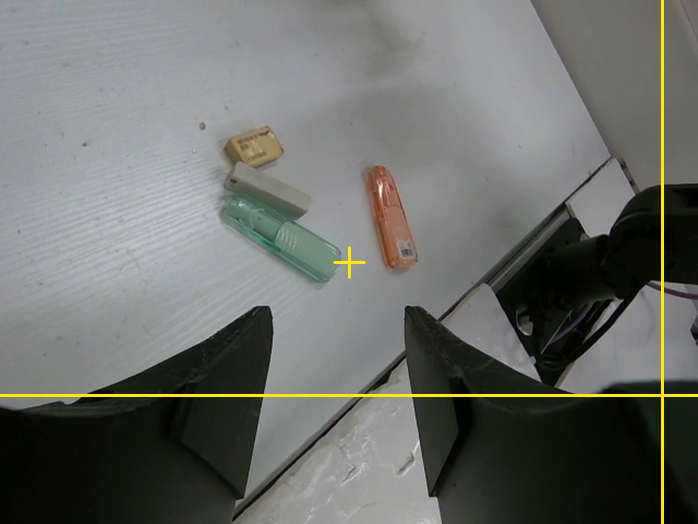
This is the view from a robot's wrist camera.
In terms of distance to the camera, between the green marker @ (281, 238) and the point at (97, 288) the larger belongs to the green marker @ (281, 238).
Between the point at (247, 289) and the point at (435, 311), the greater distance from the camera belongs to the point at (435, 311).
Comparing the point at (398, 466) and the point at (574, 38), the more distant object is the point at (574, 38).
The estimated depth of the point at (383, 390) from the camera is 0.30 m.
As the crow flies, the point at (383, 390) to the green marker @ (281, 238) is 0.13 m.
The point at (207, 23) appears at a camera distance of 0.30 m.
